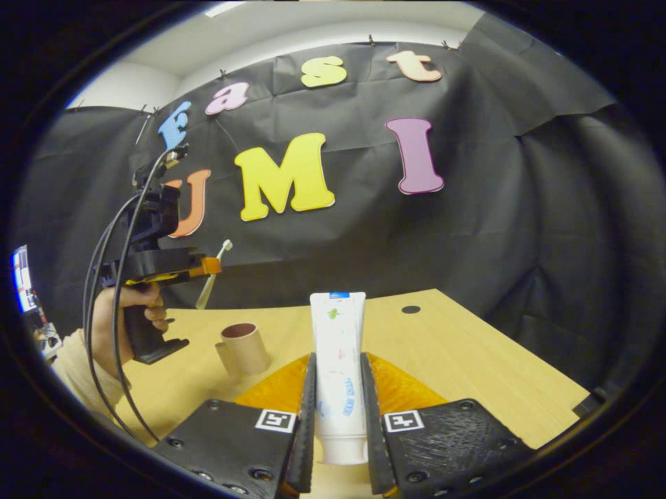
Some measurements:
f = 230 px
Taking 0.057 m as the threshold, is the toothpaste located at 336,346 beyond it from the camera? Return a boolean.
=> True
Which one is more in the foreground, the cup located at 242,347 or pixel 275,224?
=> The cup located at 242,347.
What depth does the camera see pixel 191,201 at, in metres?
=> 0.789 m.
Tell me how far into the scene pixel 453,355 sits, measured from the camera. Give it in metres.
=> 0.312 m.
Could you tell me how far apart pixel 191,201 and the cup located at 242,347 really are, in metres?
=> 0.774 m.
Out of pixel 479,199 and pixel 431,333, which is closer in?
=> Pixel 431,333.
